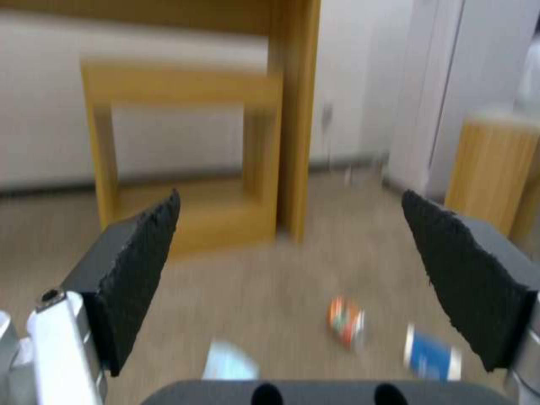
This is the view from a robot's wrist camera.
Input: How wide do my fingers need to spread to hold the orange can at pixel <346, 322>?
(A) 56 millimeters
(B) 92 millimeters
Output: B
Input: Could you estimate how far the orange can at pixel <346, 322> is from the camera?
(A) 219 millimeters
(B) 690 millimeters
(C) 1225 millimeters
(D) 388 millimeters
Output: B
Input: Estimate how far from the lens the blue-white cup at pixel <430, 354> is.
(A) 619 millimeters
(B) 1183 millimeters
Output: A
